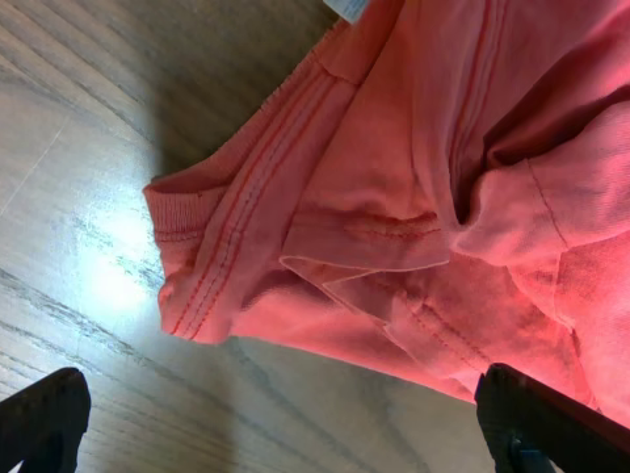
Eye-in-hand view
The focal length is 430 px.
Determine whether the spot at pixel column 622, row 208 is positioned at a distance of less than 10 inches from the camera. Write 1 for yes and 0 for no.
1
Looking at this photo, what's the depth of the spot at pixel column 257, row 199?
5.7 inches
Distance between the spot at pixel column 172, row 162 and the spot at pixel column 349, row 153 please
2.4 inches
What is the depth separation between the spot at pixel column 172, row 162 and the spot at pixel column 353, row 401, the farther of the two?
1.9 inches
